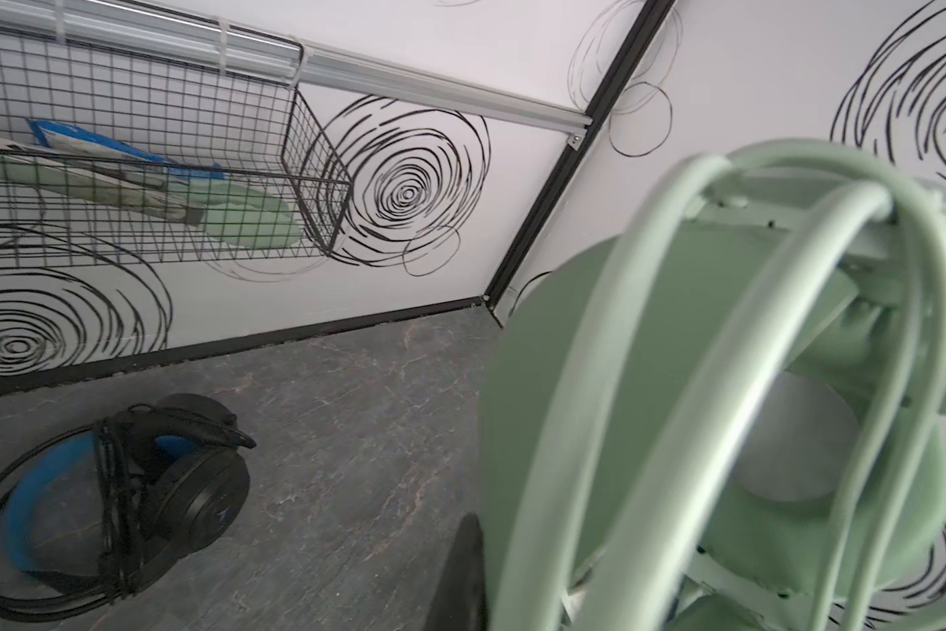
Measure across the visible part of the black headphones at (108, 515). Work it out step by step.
Physical size: about 17.7 cm
Edge pixels: (75, 429), (138, 591)
Size in the image = sqrt((138 - 75)^2 + (591 - 429)^2) = 174 px
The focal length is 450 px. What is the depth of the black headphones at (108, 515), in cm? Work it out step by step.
Depth = focal length * physical size / size in the image = 450 * 17.7 / 174 = 45.8 cm
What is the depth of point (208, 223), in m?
0.352
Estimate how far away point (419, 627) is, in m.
0.520
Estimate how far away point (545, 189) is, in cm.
89.7
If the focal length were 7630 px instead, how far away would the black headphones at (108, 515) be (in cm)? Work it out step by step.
Depth = focal length * physical size / size in the image = 7630 * 17.7 / 174 = 776.2 cm
